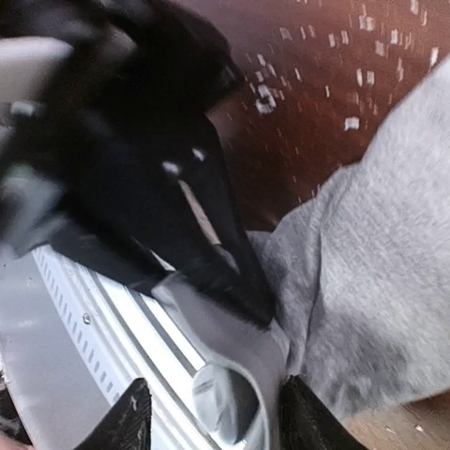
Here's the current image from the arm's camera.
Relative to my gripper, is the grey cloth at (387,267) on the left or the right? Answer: Right.
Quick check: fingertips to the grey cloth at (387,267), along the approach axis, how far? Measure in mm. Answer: Roughly 24 millimetres.
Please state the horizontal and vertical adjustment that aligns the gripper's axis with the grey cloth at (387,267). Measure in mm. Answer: Right: 62 millimetres / up: 32 millimetres.
